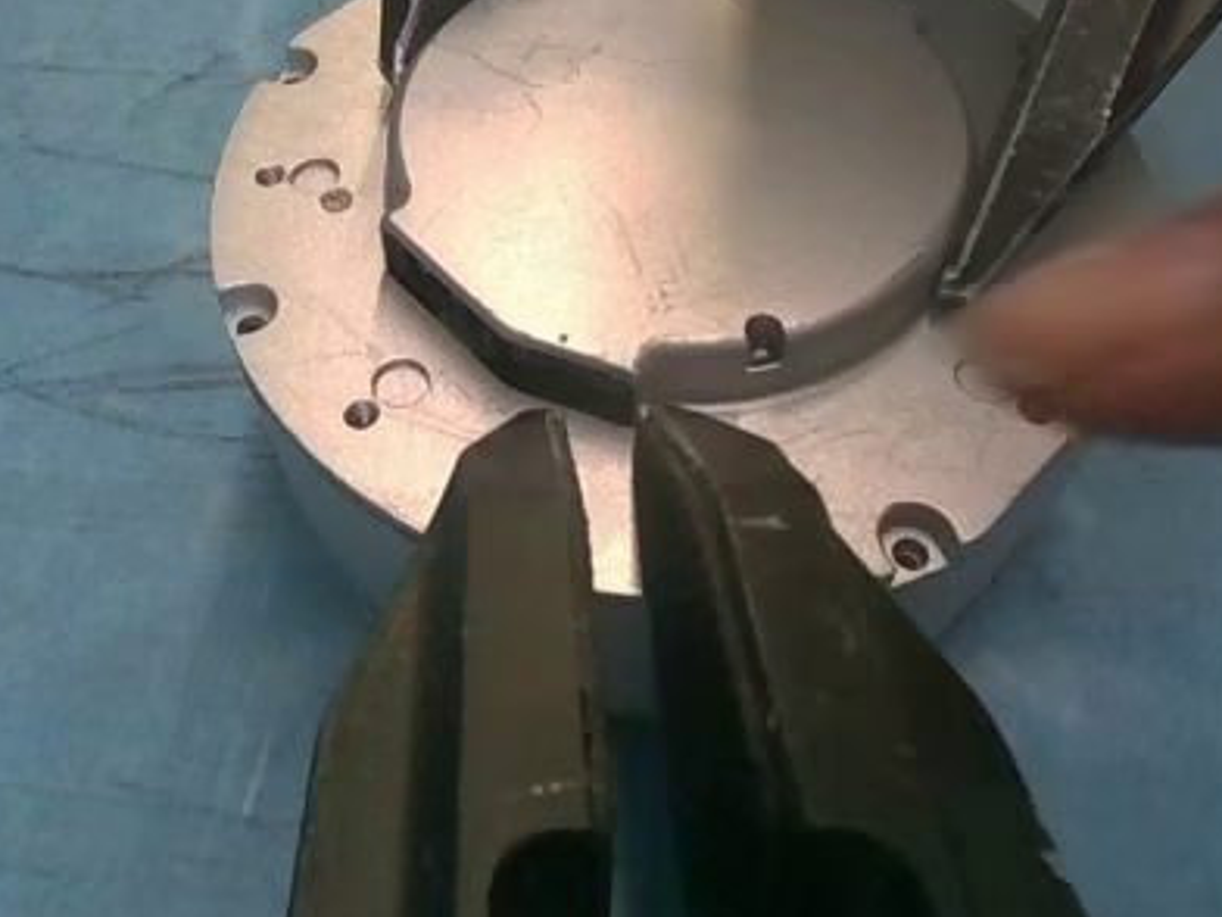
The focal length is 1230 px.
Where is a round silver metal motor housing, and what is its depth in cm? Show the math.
Position in the image: (671, 169)
Edge pixels: (260, 399), (956, 216)
Size in the image = √((956 − 260)² + (399 − 216)²) = 720 px
Actual size ≈ 6.6 cm
Distance from the camera = focal length × actual size / size in the image = 1230 × 6.6 / 720 = 11.3 cm
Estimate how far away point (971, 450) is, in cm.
10.4
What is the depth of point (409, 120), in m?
0.124
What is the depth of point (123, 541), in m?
0.146
